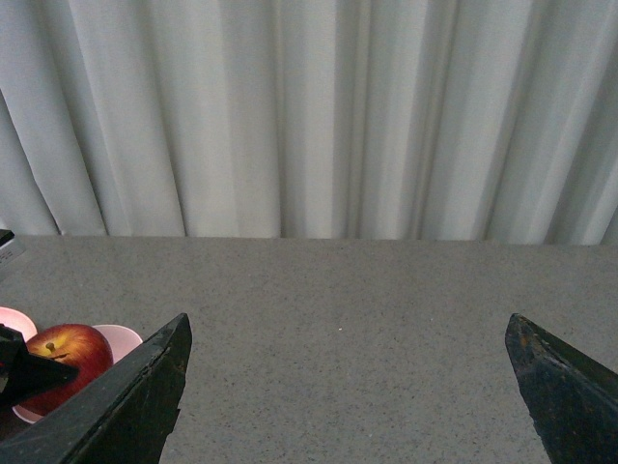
Q1. Which one is deeper in the image, point (359, 380) or point (465, 204)?
A1. Point (465, 204)

Q2. Tell me how far into the scene point (298, 356) sits, measured from the camera. A rough figure will do. Don't use digits.
A2. Forty-six centimetres

Q3. is point (499, 306) closer than 130 centimetres to the camera
A3. Yep

Q4. Let me know the depth of point (538, 310). A rough figure will do. Don't use digits.
A4. Fifty-three centimetres

Q5. Measure point (298, 356) to point (538, 310), straight line. A rough figure will do. Don't use digits.
A5. Thirty-four centimetres

